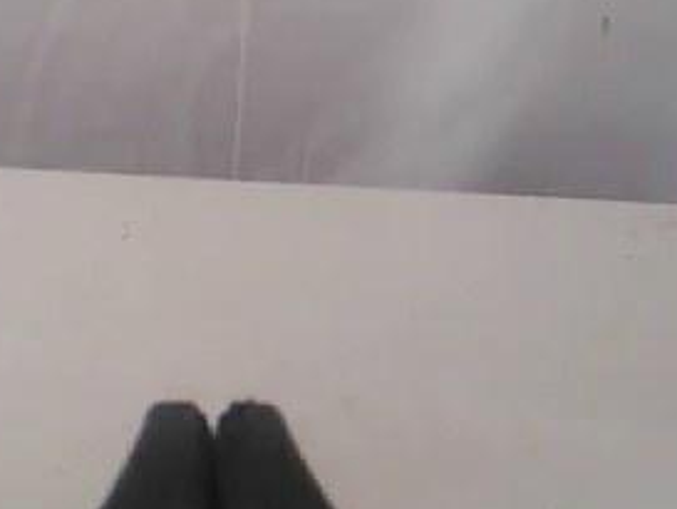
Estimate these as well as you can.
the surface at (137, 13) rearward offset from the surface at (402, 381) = 18.5 centimetres
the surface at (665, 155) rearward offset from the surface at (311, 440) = 34.8 centimetres
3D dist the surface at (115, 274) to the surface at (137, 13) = 22.8 centimetres
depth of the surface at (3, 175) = 75.1 centimetres
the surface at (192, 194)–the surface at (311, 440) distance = 23.7 centimetres
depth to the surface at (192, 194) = 76.6 centimetres
